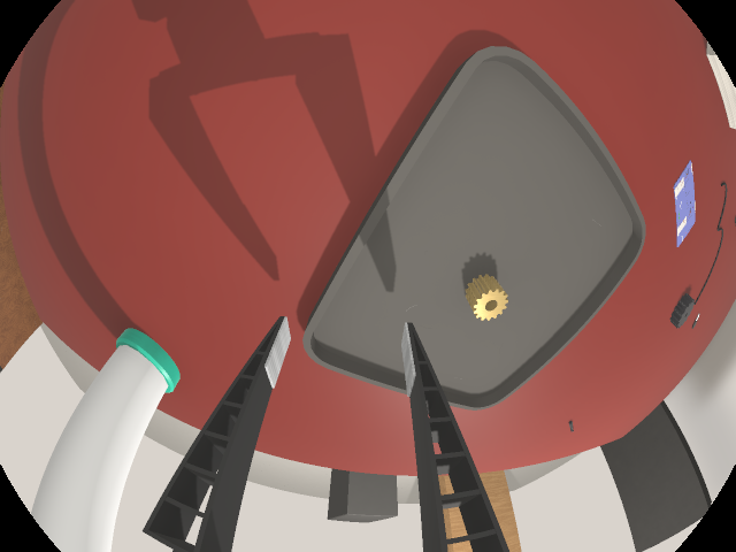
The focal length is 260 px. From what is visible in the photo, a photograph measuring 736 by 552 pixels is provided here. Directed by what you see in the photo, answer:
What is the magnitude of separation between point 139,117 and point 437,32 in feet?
0.612

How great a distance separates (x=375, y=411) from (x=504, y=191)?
0.740 feet

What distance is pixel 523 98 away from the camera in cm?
9.6

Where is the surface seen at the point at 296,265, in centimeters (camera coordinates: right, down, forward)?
(-4.4, -0.7, 15.3)

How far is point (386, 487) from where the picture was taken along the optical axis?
41.01 inches

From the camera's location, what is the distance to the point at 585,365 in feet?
0.699

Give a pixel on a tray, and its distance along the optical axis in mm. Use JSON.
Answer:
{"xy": [474, 217], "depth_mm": 133}

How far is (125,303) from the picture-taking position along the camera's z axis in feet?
0.576

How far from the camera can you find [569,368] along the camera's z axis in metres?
0.213

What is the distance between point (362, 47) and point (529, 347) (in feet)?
0.802

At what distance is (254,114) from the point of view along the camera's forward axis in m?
0.107

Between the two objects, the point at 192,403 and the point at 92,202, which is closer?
the point at 92,202

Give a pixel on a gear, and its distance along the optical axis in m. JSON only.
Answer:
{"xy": [483, 294], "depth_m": 0.137}

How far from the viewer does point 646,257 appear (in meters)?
0.141

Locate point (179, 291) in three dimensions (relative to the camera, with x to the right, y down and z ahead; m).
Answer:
(-0.149, 0.012, 0.165)

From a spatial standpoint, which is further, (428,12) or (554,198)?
(554,198)

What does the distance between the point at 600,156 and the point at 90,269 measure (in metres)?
0.446

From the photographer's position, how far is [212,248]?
14.7 centimetres
